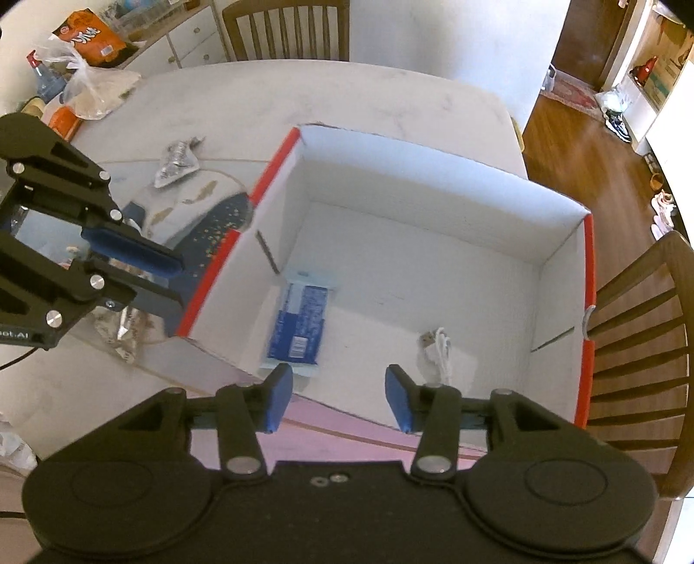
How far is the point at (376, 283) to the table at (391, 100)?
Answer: About 25.3 cm.
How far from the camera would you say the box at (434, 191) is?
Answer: About 25.3 cm.
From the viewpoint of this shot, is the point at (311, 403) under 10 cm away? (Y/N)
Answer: N.
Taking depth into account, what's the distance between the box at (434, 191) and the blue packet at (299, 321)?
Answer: About 15.6 cm.
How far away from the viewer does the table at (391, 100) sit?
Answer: About 35.3 cm.
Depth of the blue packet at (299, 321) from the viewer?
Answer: About 26.6 cm.
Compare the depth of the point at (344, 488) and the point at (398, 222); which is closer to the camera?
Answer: The point at (344, 488).
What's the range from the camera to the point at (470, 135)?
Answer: About 32.3 cm.
